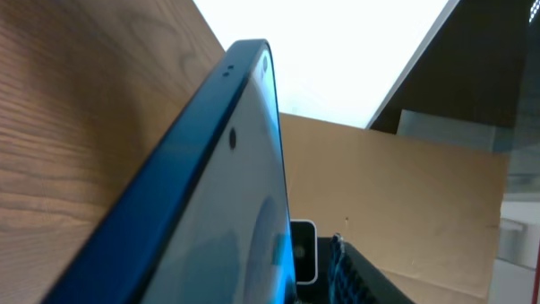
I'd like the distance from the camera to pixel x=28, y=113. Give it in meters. 0.256 m
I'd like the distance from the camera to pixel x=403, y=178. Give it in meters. 0.889 m
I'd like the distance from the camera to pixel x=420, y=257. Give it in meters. 0.847 m
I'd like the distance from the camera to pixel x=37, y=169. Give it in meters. 0.277 m
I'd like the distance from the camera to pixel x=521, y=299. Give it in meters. 2.552 m
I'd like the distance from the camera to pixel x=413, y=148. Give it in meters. 0.893 m
